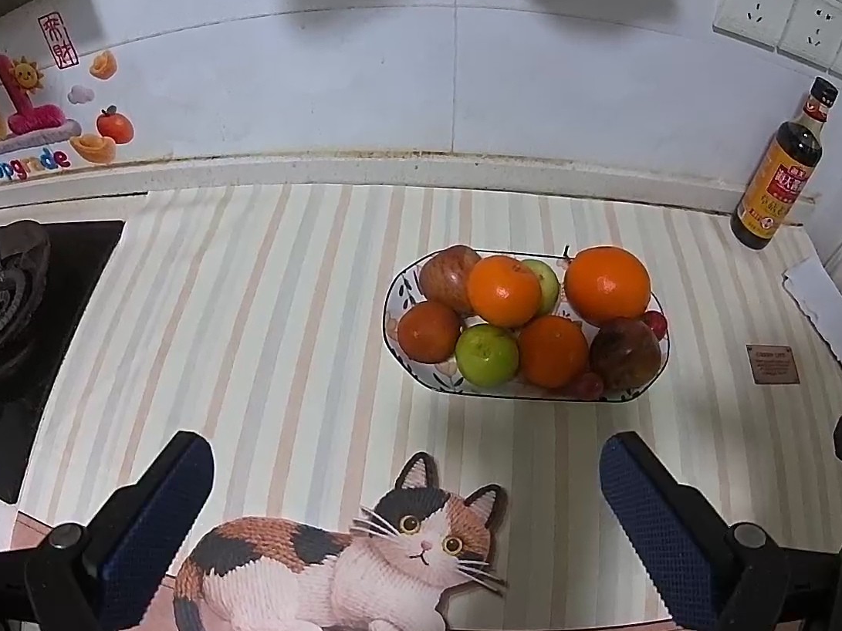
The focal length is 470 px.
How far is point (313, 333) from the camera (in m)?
0.460
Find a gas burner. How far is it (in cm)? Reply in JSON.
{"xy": [21, 254], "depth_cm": 50.2}
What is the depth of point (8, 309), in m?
0.462
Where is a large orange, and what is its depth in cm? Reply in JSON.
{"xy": [603, 282], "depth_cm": 39.3}
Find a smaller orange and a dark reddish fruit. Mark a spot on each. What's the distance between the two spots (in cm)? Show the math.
Smaller orange: pixel (552, 345), depth ≈ 37.9 cm
Dark reddish fruit: pixel (428, 331), depth ≈ 38.8 cm
Gap in the image plane ≈ 10.4 cm
Depth gap = 38.8 - 37.9 = 0.9 cm
Straight-line distance = √(gap in the image plane² + depth gap²) = √(10.4² + 0.9²) = 10.4 cm
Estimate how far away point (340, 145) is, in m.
0.543
